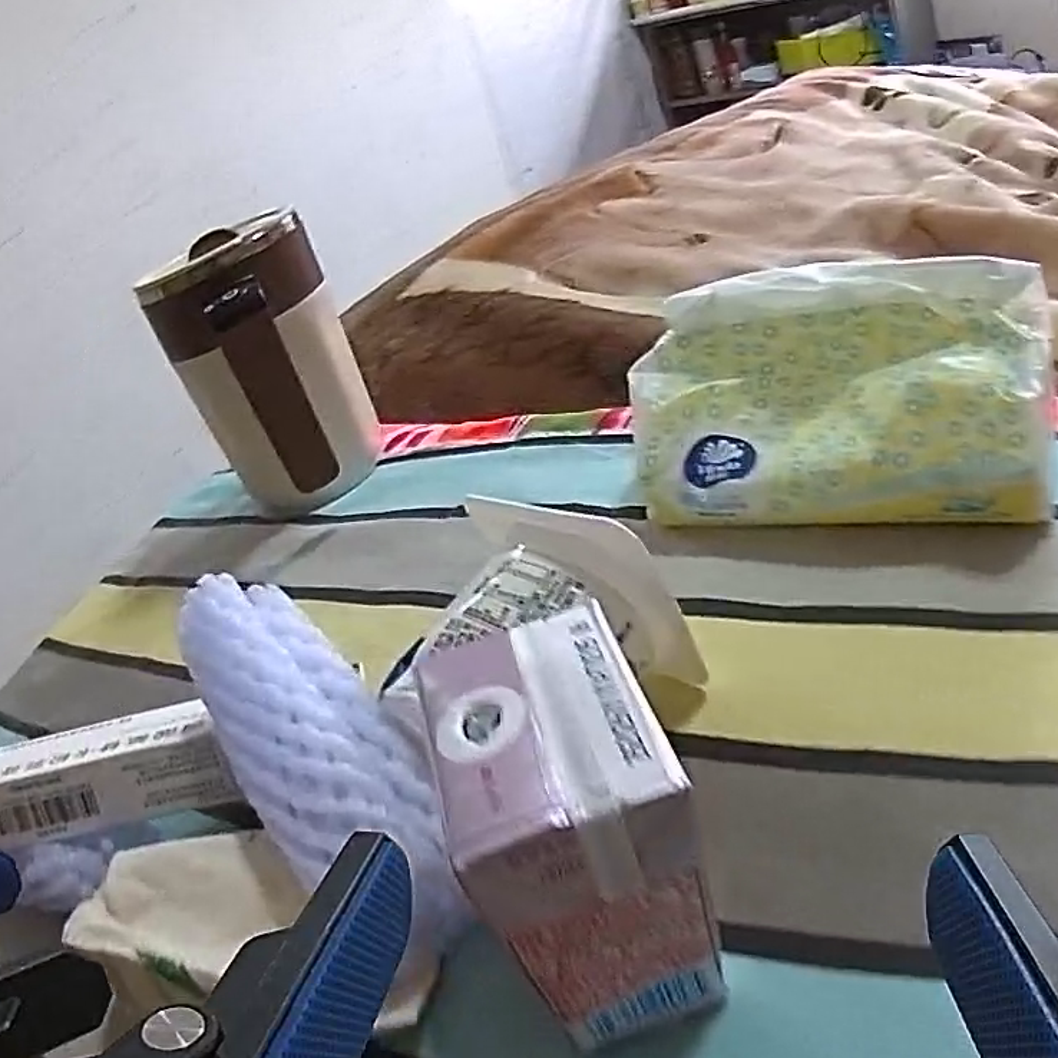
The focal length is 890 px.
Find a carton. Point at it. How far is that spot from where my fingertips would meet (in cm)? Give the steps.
Where the fingertips would meet: at (667, 872), depth ~ 12.9 cm
Carton: at (566, 825), depth ~ 12.4 cm
Forward = object depth - fingertip depth = 12.4 - 12.9 = -0.5 cm
Right of the fingertips ~ -1.4 cm
Down from the fingertips ~ -0.9 cm
Distance = sqrt(forward**2 + right**2 + down**2) = sqrt((-0.5)**2 + (-1.4)**2 + (-0.9)**2) = 1.7 cm
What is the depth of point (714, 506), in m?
0.281
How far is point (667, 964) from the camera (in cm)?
15.2
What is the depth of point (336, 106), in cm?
127.8
